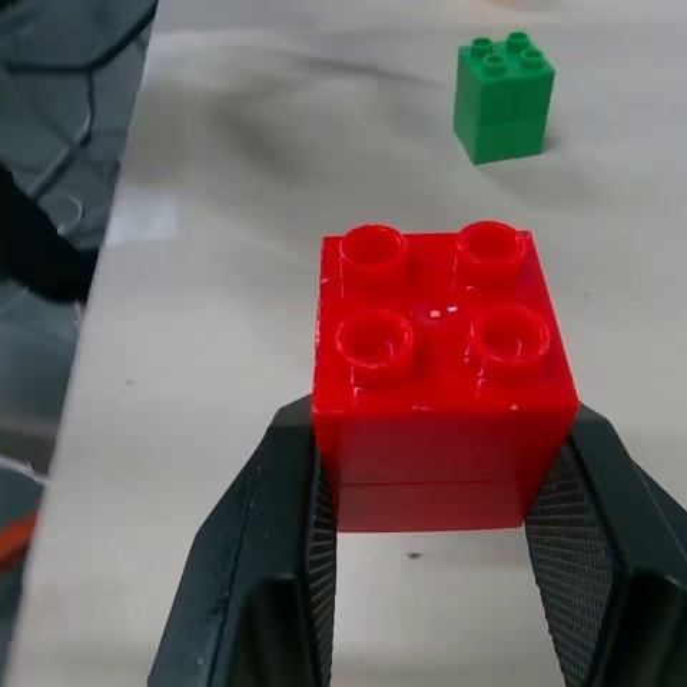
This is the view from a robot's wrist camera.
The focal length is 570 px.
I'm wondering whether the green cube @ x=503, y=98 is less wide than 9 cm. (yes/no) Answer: Yes
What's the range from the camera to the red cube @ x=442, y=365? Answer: 6.9 cm
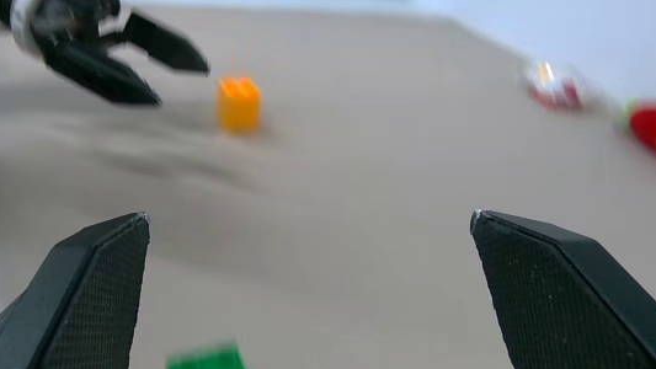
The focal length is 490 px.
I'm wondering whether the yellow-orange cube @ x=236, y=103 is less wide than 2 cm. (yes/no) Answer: No
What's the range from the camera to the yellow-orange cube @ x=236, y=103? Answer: 41.1 cm
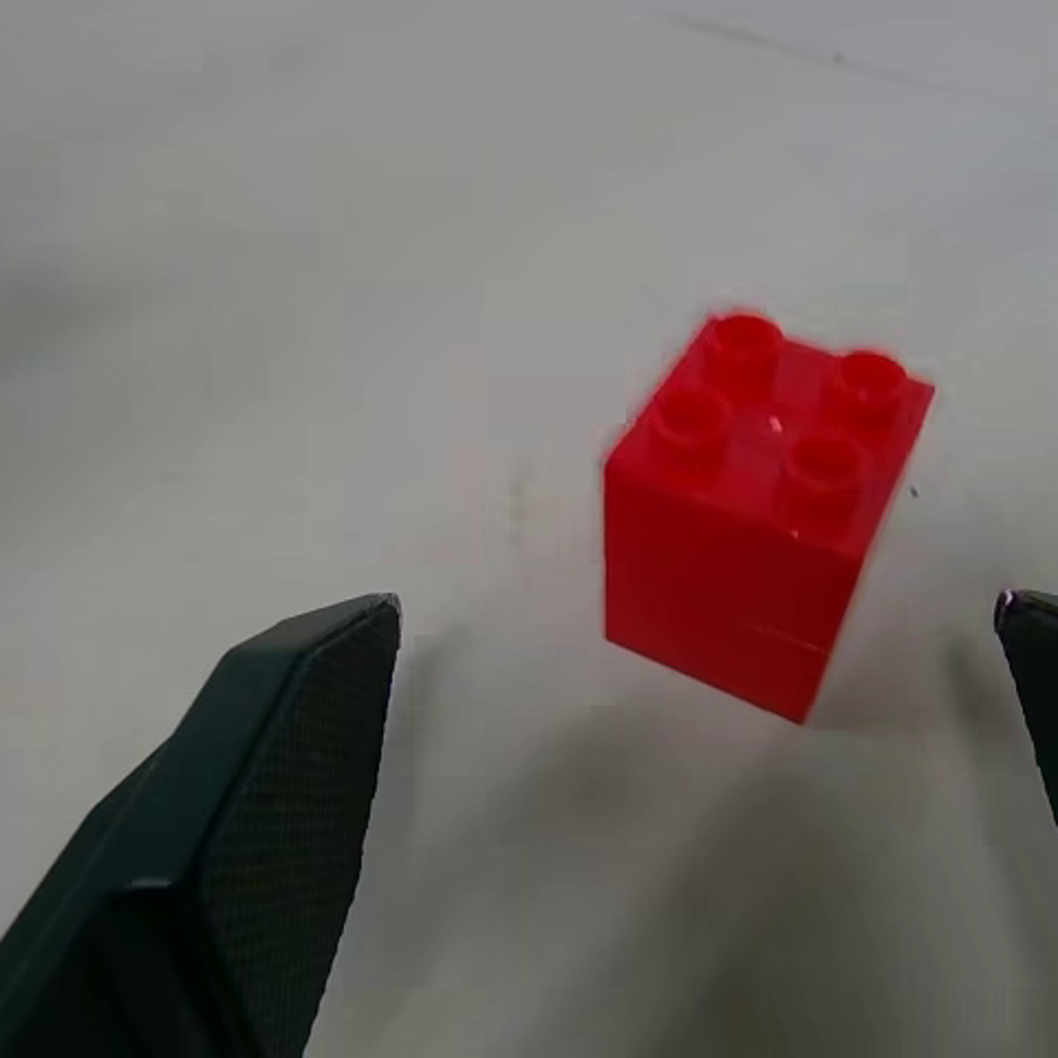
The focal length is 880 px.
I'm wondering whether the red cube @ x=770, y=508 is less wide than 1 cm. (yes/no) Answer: No
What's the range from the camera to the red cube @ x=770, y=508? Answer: 9.1 cm
